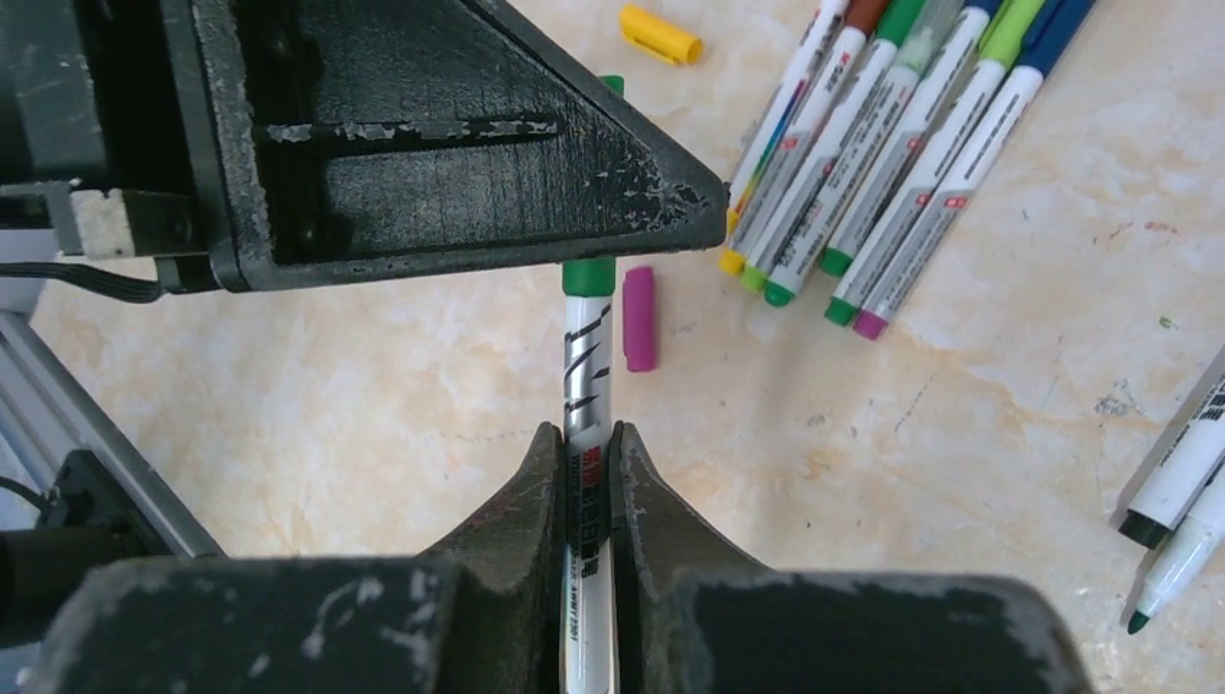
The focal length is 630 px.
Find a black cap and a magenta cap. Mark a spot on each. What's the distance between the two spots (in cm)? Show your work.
Black cap: at (1141, 528), depth ≈ 17.2 cm
Magenta cap: at (640, 346), depth ≈ 24.8 cm
Offset in the image plane ≈ 14.6 cm
Depth offset = 24.8 - 17.2 = 7.6 cm
Total distance = √(offset in the image plane² + depth offset²) = √(14.6² + 7.6²) = 16.5 cm
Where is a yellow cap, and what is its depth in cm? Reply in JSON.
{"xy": [649, 32], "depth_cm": 26.7}
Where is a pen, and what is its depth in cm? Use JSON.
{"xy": [1043, 36], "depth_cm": 20.0}
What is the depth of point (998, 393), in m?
0.199
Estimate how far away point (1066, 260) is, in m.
0.196
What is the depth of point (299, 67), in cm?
10.2
